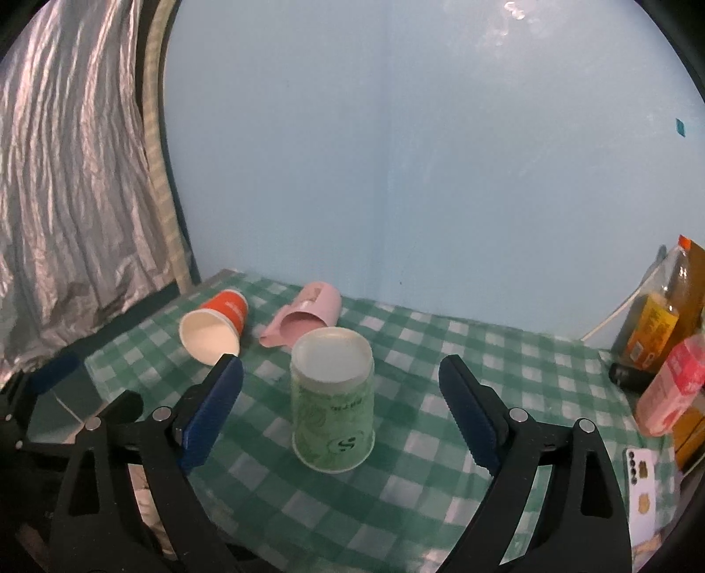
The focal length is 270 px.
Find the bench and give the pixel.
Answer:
(437, 399)

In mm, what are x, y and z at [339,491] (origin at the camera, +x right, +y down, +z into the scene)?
(-3, 191, 203)

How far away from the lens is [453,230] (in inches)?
15.29

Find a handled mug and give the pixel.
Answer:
[307, 314]

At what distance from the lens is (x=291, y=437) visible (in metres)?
0.256

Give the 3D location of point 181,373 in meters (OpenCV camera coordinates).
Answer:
(-0.225, 0.120, 0.321)

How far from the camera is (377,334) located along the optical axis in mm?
416

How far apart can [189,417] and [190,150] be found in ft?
2.131

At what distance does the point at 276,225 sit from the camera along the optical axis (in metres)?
0.510

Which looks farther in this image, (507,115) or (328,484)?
(507,115)

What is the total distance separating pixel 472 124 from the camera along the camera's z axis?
11.91 inches

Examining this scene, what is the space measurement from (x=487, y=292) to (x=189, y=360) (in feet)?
1.578

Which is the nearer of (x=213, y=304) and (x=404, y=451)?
(x=404, y=451)

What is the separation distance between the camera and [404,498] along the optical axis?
7.65 inches

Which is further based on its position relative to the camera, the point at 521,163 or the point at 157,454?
the point at 521,163

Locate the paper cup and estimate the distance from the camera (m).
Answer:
[332, 401], 0.175 m

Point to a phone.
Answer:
[640,484]

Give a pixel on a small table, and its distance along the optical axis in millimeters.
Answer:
[507,352], 369 millimeters

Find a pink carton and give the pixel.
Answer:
(672,388)

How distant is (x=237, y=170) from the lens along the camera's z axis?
486 millimetres

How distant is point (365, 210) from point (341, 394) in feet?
1.069

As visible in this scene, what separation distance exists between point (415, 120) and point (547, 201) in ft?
0.750

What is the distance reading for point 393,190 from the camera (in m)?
0.398
